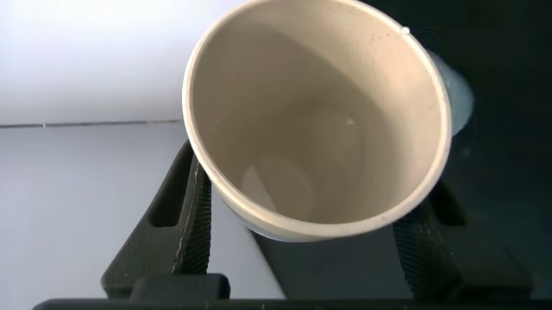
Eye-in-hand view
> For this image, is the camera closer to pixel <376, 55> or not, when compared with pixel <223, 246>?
yep
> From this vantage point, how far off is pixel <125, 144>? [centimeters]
45.2 cm.
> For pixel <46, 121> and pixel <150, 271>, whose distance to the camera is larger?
Pixel <46, 121> is further away.
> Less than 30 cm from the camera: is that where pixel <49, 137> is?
nope
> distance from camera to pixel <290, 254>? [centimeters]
Pixel <290, 254> sits about 39.7 cm away.
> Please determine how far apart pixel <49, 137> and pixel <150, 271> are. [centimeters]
roughly 44.6 cm
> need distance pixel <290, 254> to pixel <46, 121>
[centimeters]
Straight line: 40.1 cm.
